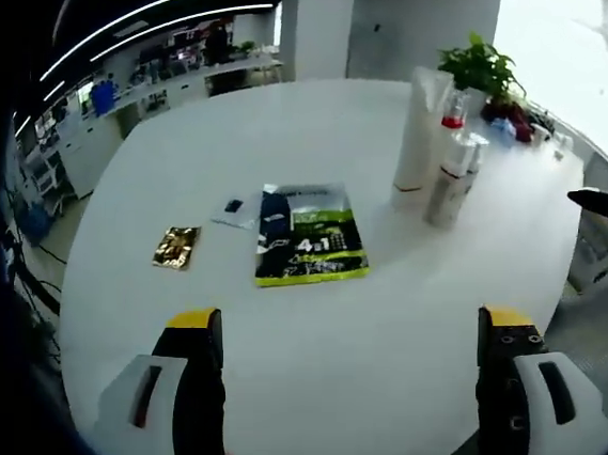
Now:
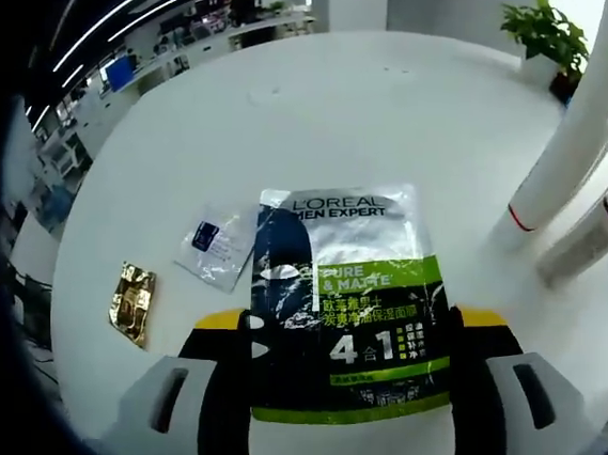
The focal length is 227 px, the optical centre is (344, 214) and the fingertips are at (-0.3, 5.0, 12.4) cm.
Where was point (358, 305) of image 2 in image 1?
[312, 226]
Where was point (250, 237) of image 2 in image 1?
[258, 205]
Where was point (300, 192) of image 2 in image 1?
[285, 186]
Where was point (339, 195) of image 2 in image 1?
[304, 186]
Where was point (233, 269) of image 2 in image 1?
[250, 219]
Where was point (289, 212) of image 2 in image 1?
[278, 194]
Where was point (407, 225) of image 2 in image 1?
[339, 198]
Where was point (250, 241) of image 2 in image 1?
[258, 207]
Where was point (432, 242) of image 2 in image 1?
[351, 205]
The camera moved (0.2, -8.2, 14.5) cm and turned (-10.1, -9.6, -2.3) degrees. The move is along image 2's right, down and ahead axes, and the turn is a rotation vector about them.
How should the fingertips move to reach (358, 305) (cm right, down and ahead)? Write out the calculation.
Same point in image 1: (312, 226)
Lens distortion: small
Without the rotation = (312, 226) rotated by (10.1, 9.6, 2.3) degrees = (351, 185)
Parallax in y = 185 − 305 = -120 px
Pixels from centre = 185 − 214 = -29 px
Depth = (focal length × move down − pixels from centre × move ahead) / parallax = (227 × (-8.2) − (-29) × 14.5) / (-120) = (-1861.4 − (-420.5)) / (-120) = -1440.9 / (-120) = 12.0 cm
Right of the camera ≈ 0.8 cm
Down from the camera ≈ 5.1 cm
Offset = (right, down, depth) − fingertips = (0.8, 5.1, 12.0) − (-0.3, 5.0, 12.4) = (1.1, 0.1, -0.4) cm
Between the fingers? yes
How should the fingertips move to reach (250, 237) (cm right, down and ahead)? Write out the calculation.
Same point in image 1: (258, 205)
Lens distortion: small
Without the rotation = (258, 205) rotated by (10.1, 9.6, 2.3) degrees = (299, 163)
Parallax in y = 163 − 237 = -74 px
Pixels from centre = 163 − 214 = -51 px
Depth = (focal length × move down − pixels from centre × move ahead) / parallax = (227 × (-8.2) − (-51) × 14.5) / (-74) = (-1861.4 − (-739.5)) / (-74) = -1121.9 / (-74) = 15.2 cm
Right of the camera ≈ -6.7 cm
Down from the camera ≈ 1.6 cm
Offset = (right, down, depth) − fingertips = (-6.7, 1.6, 15.2) − (-0.3, 5.0, 12.4) = (-6.4, -3.4, 2.8) cm
Between the fingers? no
